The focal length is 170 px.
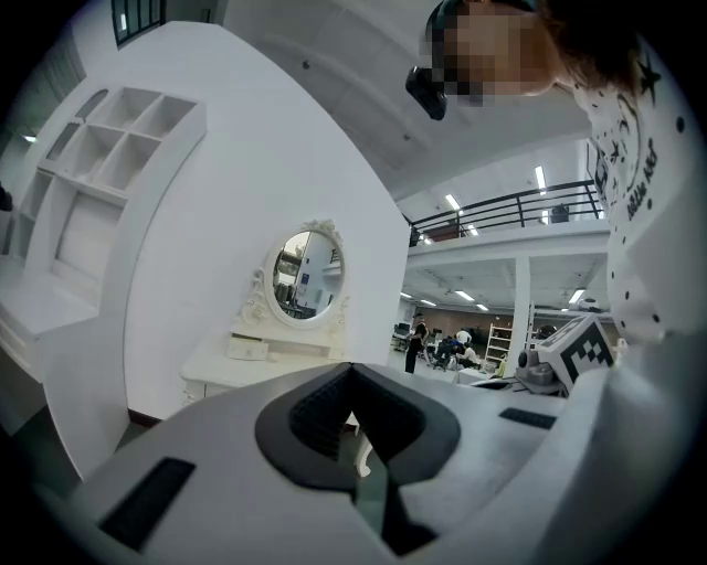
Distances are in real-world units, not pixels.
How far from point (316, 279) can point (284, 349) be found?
0.47 meters

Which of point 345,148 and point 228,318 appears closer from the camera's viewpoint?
point 228,318

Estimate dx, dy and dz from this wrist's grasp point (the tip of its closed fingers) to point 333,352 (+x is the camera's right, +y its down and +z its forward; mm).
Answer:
(-135, 371, 863)

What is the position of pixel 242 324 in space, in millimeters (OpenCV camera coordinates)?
(-596, 223, 783)

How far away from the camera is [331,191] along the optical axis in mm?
1124

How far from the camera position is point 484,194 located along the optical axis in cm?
412.3

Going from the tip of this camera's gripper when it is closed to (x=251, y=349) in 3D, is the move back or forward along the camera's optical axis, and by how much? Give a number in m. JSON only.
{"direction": "forward", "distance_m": 0.513}

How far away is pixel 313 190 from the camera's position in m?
1.04

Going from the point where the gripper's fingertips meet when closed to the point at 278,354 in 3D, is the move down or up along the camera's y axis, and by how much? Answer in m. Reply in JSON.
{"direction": "down", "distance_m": 0.324}

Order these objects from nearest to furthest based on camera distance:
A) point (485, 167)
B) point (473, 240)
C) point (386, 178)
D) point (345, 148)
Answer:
1. point (345, 148)
2. point (473, 240)
3. point (485, 167)
4. point (386, 178)

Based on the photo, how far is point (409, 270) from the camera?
4.43 metres

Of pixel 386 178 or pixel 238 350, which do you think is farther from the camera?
pixel 386 178

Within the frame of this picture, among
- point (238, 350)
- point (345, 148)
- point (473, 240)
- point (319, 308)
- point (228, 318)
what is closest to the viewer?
point (238, 350)

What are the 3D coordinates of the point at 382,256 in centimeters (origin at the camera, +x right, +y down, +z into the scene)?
(24.8, -23.1, 140.6)

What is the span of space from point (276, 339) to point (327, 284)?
48.0 cm

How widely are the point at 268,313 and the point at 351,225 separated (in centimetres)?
84.2

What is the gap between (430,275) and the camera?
14.438ft

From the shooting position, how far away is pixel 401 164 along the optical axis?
427.3 cm

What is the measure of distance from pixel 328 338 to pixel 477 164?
16.927ft

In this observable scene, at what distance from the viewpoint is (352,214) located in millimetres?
1228

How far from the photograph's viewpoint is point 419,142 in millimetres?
3483

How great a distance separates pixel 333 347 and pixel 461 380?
3078 millimetres

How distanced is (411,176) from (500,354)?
24.260ft

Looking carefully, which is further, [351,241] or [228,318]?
[351,241]

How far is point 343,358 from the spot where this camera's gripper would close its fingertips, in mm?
990

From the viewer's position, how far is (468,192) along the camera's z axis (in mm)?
4299

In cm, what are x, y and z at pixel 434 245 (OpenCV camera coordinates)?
(177.7, -83.7, 341.4)
